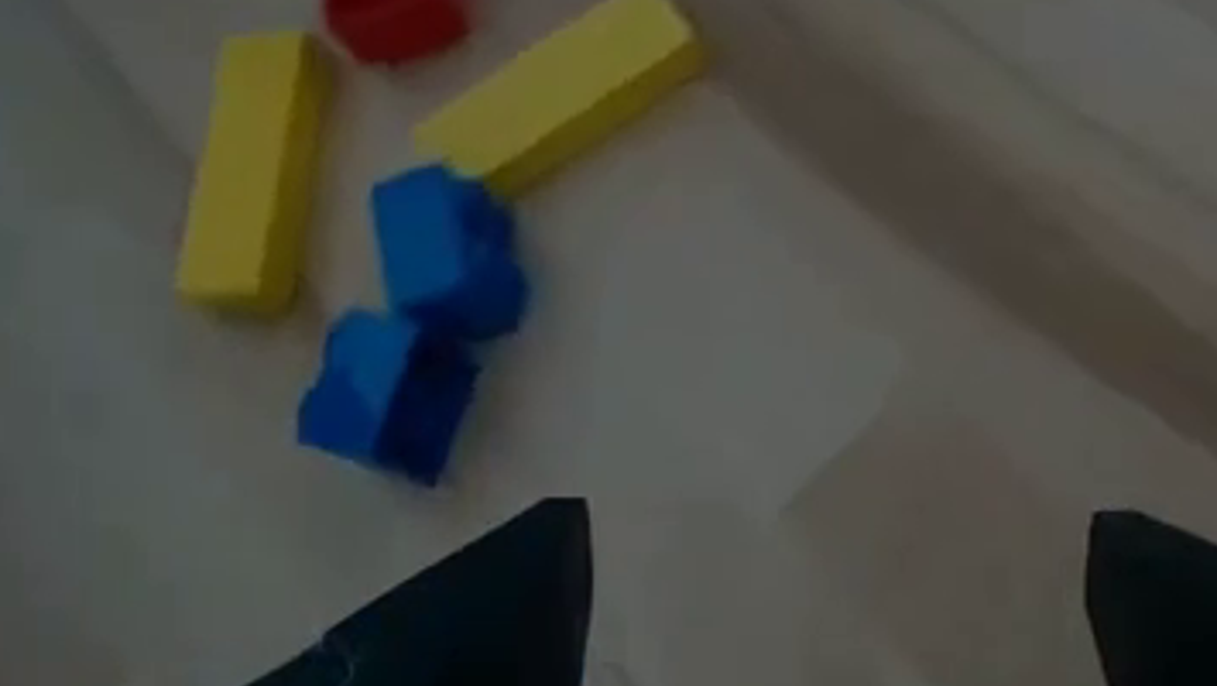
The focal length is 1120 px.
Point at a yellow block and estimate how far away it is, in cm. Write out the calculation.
Position in the image: (594, 73)
Opposite edges: (528, 49), (592, 142)
Size in the image = √((592 - 528)² + (142 - 49)²) = 113 px
Physical size ≈ 2.8 cm
Depth = focal length × physical size / size in the image = 1120 × 2.8 / 113 = 27.8 cm
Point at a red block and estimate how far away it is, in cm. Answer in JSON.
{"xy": [399, 8], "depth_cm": 28.1}
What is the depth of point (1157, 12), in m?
0.26
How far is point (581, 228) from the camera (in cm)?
27.6
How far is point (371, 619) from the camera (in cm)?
7.9
